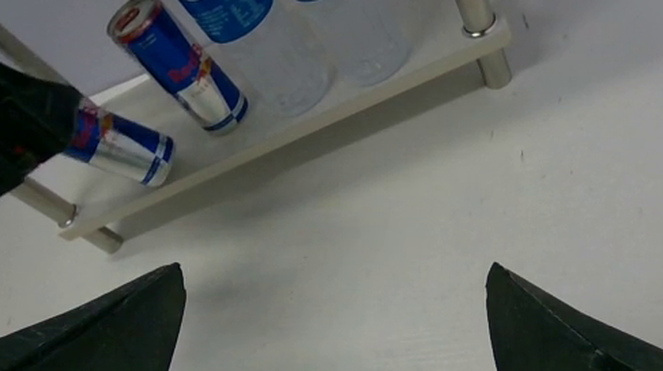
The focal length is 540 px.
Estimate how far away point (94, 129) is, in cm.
44.3
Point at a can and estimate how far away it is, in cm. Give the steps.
Pixel: (142, 27)
Edges: (122, 6), (239, 122)
Span in the image = sqrt((239 - 122)^2 + (122 - 6)^2) = 165 px
Physical span: about 14.0 cm
Depth = focal length * physical span / span in the image = 540 * 14.0 / 165 = 45.8 cm
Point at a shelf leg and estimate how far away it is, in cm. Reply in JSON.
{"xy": [496, 64], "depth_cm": 46.5}
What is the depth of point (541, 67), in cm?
47.7
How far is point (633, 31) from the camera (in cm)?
45.2
